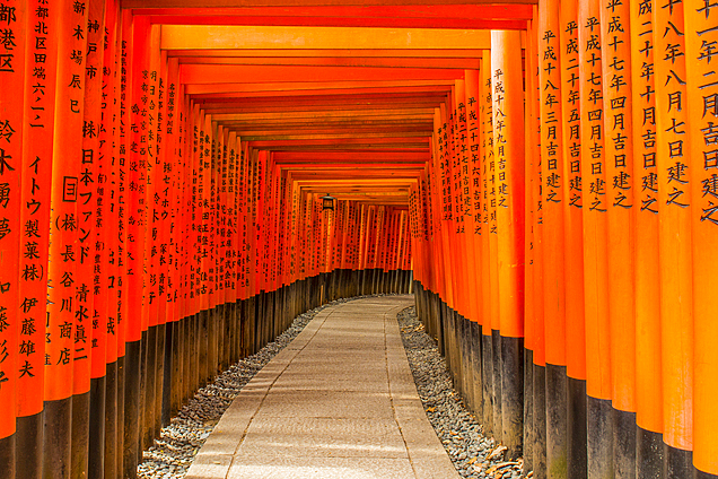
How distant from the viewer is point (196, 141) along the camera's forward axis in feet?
28.0

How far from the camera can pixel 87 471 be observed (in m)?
4.08

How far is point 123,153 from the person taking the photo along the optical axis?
4973 mm

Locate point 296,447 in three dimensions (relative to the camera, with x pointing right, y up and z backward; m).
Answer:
(-0.57, -1.87, -6.03)

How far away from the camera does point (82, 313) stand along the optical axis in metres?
3.99

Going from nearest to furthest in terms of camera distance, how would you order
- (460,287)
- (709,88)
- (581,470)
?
(709,88) → (581,470) → (460,287)

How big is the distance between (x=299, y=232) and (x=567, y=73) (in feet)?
47.6

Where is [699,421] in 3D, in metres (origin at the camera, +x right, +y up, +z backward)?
(1.34, -0.72, -2.77)

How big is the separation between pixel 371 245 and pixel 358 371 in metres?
18.4

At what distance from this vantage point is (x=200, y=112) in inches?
346

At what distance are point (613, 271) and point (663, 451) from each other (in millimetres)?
966

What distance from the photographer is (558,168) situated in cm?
486

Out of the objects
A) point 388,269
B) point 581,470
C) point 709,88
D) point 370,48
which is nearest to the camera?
point 709,88

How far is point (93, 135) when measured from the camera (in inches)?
160

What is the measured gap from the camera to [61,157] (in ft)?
12.4

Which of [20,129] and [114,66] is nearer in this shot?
[20,129]

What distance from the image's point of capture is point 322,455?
579cm

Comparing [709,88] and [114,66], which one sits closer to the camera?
[709,88]

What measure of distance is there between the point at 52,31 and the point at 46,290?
141 cm

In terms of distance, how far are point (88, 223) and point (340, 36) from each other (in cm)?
343

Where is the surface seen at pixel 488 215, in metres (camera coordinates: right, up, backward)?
(1.27, 0.24, -6.78)

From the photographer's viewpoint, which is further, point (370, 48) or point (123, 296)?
point (370, 48)

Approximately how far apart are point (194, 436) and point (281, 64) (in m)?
3.92
